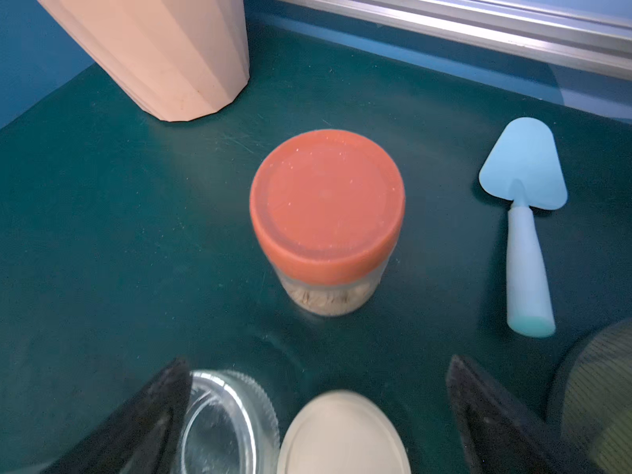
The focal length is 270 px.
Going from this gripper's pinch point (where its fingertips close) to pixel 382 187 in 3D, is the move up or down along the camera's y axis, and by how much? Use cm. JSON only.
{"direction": "up", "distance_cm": 6.8}

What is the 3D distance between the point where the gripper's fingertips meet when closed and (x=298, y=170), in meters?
0.090

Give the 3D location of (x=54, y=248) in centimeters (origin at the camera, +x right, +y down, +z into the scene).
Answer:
(-25.6, 1.0, 25.7)

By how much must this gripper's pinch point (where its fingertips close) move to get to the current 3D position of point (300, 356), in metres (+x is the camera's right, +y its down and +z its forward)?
(-0.011, 0.039, 0.109)

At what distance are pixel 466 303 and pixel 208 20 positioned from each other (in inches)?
12.76

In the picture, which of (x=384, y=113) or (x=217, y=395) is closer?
(x=217, y=395)

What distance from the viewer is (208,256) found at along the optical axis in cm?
24.5

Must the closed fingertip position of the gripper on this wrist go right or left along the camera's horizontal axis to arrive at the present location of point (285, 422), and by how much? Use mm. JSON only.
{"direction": "left", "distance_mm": 21}

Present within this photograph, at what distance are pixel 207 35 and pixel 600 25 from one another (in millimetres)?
370

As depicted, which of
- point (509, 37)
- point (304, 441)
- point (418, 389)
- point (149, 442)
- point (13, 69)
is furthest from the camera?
point (13, 69)

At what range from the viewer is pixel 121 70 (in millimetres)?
253

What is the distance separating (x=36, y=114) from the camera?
347mm

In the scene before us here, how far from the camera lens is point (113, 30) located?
0.220 meters

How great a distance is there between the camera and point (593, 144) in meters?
0.275

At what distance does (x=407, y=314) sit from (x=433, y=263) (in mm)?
49

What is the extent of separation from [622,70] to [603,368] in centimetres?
24.5

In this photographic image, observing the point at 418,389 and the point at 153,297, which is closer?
the point at 418,389

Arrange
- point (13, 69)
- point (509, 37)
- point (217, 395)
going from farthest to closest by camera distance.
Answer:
point (13, 69) → point (509, 37) → point (217, 395)

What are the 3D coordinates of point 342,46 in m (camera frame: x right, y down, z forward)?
(0.038, -0.260, 0.374)

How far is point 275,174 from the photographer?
0.139m

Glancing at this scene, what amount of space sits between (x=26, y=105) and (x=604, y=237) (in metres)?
0.681

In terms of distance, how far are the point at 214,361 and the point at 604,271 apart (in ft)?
1.048

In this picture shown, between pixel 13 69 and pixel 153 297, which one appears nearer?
pixel 153 297

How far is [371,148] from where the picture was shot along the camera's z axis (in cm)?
14.1

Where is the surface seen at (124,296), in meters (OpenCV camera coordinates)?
(-0.168, 0.048, 0.234)

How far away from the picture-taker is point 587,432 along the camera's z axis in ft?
0.536

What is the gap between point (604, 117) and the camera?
28.5cm
